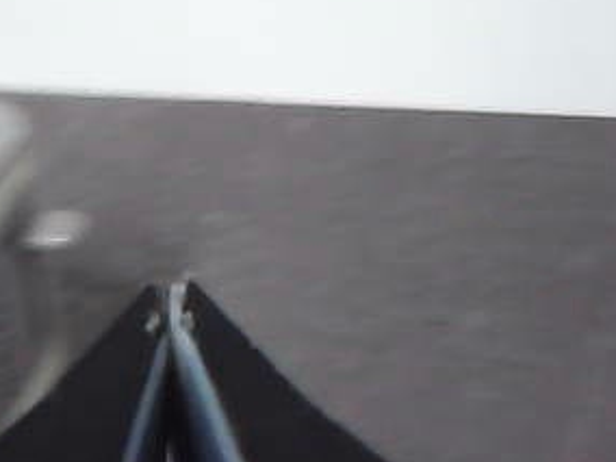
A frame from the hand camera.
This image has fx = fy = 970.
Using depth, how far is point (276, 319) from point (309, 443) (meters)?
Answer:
I get 0.535 m.
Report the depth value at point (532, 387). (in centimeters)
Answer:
The camera is 57.4 cm from point (532, 387).
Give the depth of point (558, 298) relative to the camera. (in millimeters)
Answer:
Roughly 636 mm from the viewpoint.
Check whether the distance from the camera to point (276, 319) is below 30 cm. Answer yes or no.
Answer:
No
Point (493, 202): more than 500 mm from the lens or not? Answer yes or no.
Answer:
Yes
